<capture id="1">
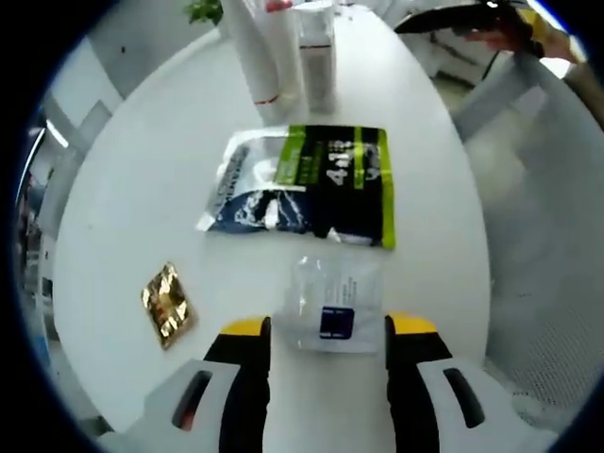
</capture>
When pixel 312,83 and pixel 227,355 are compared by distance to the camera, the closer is pixel 227,355.
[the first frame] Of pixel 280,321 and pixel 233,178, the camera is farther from pixel 233,178.
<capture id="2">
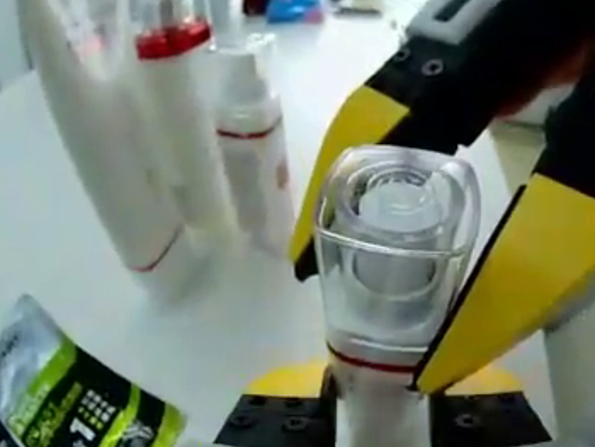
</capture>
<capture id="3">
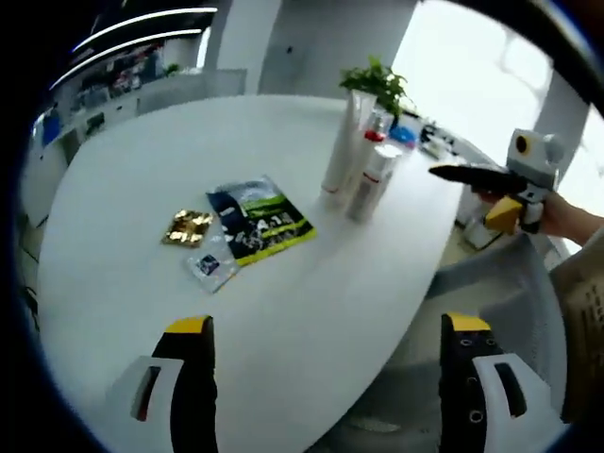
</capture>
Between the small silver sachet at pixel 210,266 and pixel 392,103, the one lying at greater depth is pixel 392,103.
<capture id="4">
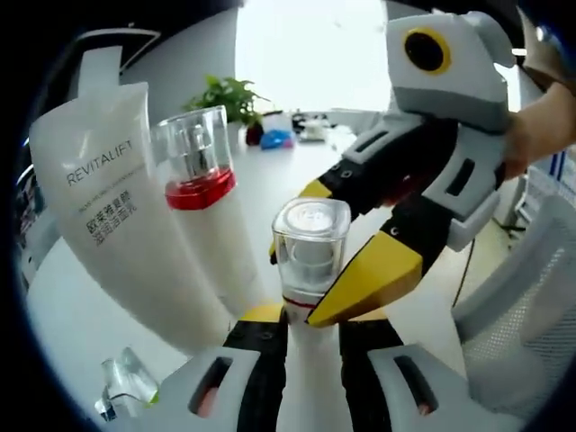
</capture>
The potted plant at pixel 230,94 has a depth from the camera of 61.2 cm.
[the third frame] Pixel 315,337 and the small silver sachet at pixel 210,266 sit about 13.7 cm from each other.
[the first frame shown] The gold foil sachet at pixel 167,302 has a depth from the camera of 13.0 cm.
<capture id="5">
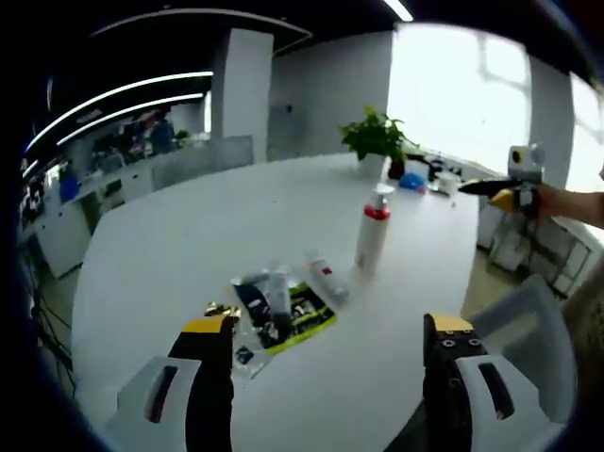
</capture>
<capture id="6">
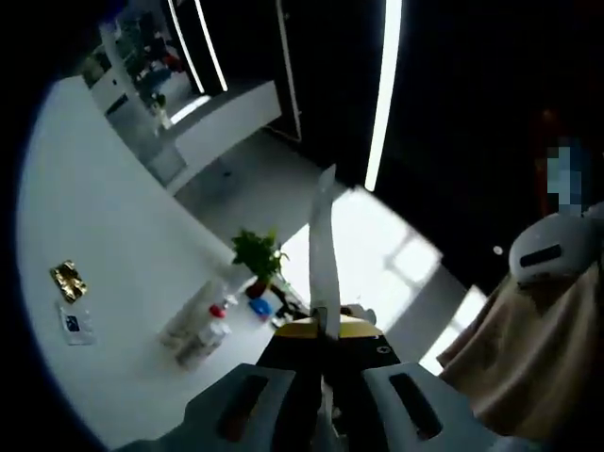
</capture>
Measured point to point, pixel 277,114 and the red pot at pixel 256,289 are 274.7 cm apart.
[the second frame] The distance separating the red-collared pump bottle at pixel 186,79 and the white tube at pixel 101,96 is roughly 4.9 cm.
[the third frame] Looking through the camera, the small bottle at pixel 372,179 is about 26.0 cm away.
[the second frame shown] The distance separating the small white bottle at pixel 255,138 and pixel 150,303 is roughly 11.1 cm.
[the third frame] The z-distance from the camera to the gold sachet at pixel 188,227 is 22.5 cm.
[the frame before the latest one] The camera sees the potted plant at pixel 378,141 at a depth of 84.9 cm.
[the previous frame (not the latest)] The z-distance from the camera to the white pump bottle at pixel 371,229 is 31.3 cm.
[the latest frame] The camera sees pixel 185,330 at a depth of 26.8 cm.
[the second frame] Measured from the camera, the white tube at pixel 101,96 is 11.8 cm away.
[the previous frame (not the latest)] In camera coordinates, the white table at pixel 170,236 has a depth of 42.7 cm.
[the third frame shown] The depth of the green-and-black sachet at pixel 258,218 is 26.4 cm.
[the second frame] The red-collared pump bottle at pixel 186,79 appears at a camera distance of 15.6 cm.
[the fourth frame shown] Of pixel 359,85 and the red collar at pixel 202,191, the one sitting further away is pixel 359,85.
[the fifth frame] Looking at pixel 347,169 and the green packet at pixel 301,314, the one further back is pixel 347,169.
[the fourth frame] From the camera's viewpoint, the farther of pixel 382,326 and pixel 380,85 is pixel 380,85.
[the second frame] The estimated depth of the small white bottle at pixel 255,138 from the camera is 15.8 cm.
